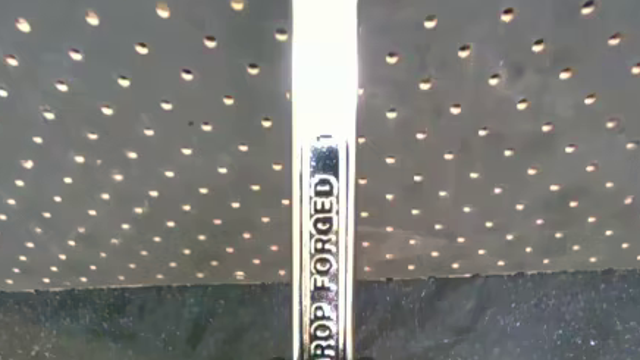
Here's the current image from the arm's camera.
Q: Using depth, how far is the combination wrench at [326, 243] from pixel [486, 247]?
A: 21 centimetres
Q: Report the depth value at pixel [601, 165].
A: 22 centimetres
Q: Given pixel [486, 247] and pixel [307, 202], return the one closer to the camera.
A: pixel [307, 202]
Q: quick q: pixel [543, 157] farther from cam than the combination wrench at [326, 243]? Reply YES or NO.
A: YES
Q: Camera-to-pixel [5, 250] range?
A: 28 centimetres
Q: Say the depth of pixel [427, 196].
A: 23 centimetres
